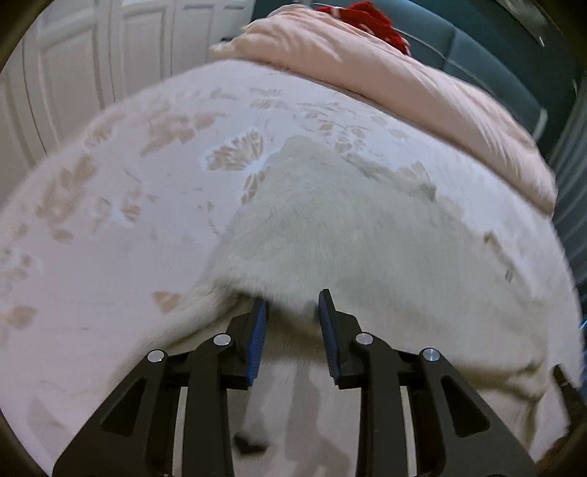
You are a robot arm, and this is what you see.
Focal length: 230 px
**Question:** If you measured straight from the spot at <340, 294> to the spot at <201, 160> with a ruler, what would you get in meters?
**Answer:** Somewhere around 0.187 m.

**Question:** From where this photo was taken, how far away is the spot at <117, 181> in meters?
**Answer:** Close to 0.171 m.

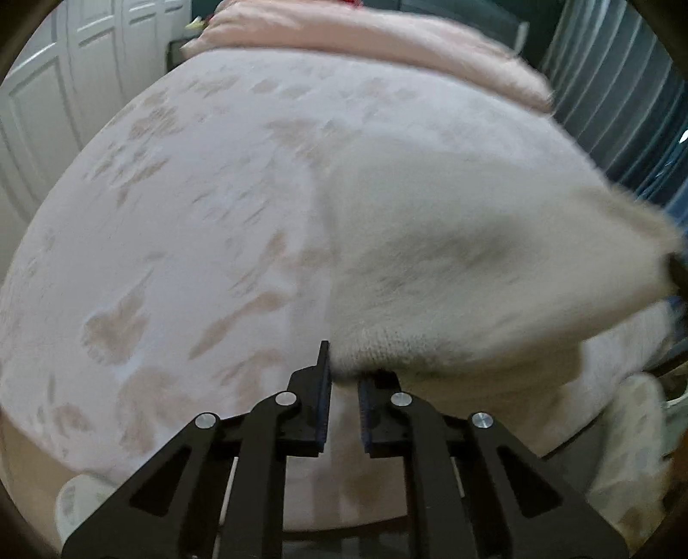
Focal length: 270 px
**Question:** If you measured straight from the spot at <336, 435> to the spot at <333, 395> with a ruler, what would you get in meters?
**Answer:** Somewhere around 0.027 m.

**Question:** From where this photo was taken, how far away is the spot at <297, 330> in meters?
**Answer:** Close to 0.173 m.

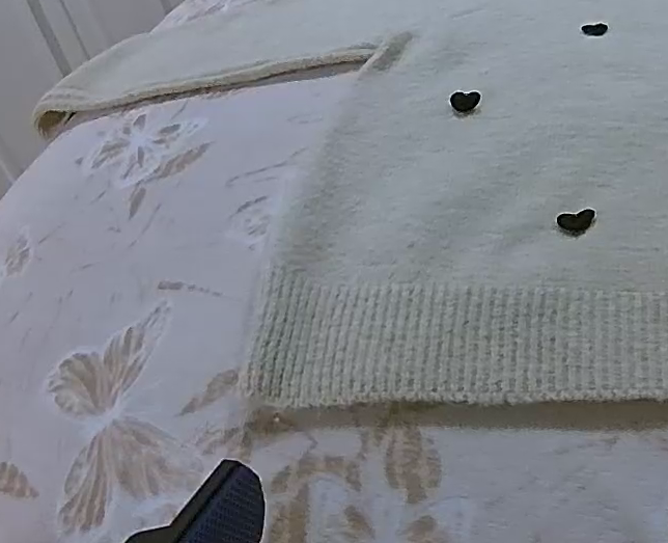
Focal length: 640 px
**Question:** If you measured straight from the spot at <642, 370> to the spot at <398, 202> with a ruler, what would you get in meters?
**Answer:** Somewhere around 0.172 m.

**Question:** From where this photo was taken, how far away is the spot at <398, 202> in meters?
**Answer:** Close to 0.364 m.

